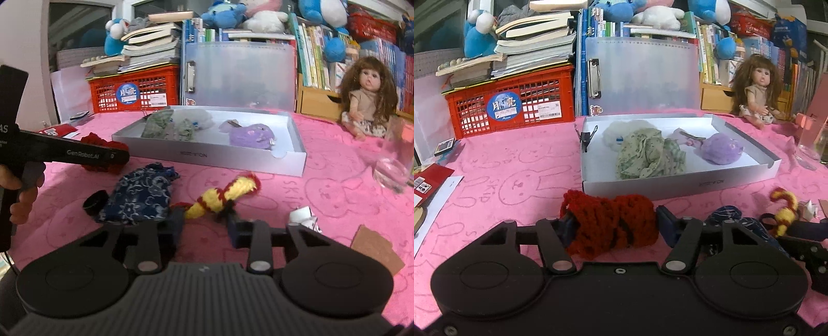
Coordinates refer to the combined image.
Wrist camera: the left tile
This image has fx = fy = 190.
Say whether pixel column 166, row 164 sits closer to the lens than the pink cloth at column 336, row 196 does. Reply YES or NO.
NO
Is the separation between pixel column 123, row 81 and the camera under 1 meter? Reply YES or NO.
YES
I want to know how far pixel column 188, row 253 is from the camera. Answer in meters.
0.145 meters
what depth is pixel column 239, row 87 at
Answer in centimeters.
52.7 centimeters
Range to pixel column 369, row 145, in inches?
12.9 inches
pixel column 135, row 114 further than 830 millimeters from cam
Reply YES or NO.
NO
